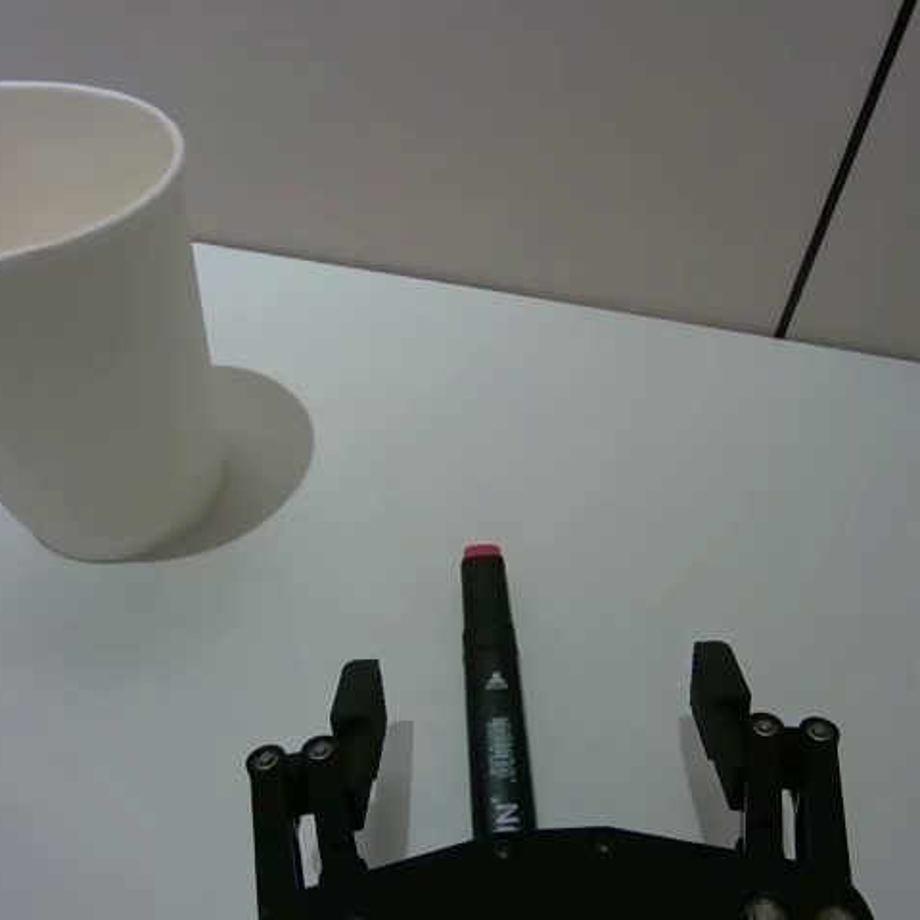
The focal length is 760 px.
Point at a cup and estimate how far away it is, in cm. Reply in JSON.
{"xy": [64, 324], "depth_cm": 17.1}
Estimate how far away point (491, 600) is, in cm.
22.0
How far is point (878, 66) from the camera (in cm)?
25.6
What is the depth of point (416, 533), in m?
0.255
